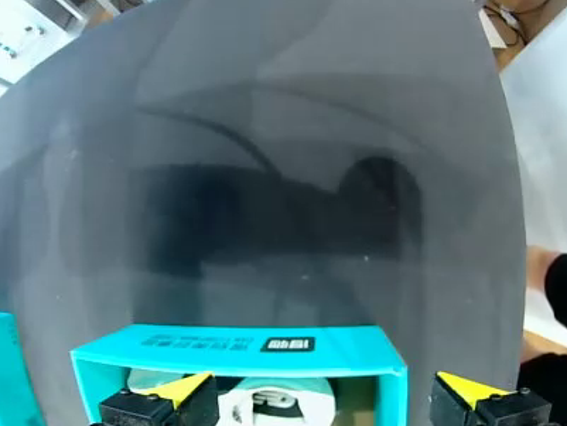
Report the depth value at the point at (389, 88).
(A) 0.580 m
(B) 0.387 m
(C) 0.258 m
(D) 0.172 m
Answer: B
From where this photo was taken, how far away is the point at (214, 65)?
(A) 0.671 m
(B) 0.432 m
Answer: B
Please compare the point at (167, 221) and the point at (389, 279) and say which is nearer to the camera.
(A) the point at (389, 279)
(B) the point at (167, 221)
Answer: A
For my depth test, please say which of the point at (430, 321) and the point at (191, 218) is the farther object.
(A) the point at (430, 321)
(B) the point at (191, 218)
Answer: B
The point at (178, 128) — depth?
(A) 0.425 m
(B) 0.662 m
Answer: A
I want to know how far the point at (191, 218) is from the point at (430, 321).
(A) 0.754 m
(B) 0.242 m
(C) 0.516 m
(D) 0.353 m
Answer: D
